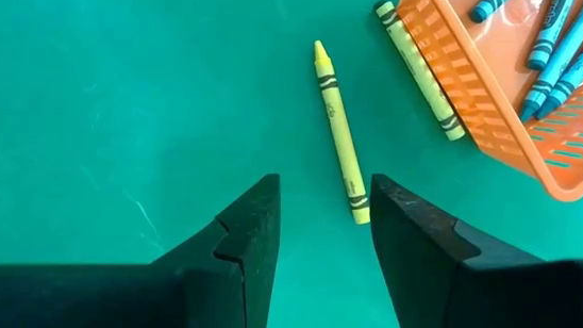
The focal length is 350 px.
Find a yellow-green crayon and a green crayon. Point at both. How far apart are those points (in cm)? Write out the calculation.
Yellow-green crayon: at (340, 148), depth ≈ 16.9 cm
Green crayon: at (418, 67), depth ≈ 17.1 cm
Difference in the image plane ≈ 5.6 cm
Depth difference = 17.1 - 16.9 = 0.2 cm
Distance = √(difference in the image plane² + depth difference²) = √(5.6² + 0.2²) = 5.6 cm
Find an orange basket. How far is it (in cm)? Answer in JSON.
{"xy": [556, 159], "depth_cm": 14.4}
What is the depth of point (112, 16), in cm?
16.7
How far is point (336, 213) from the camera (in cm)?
17.5
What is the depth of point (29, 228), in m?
0.163
